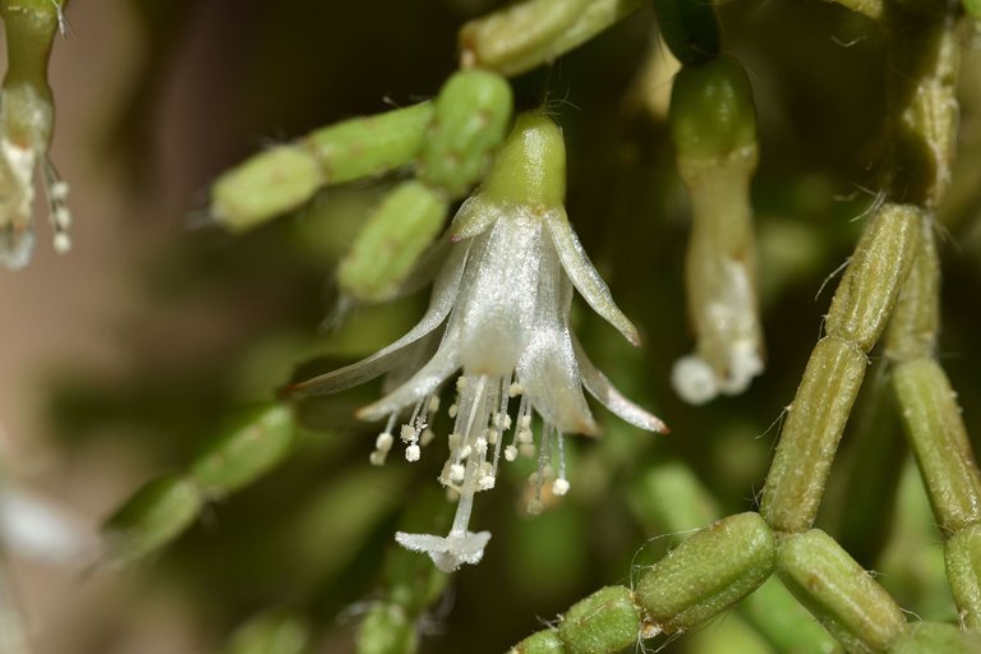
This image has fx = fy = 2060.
Depth of the hanging flower seen at x=498, y=340 from the viewer (inches)? Roughly is fine.
About 3 inches.
Quick one: depth of the white petal seen at x=553, y=355 (inches)? Roughly is fine.
About 3 inches.
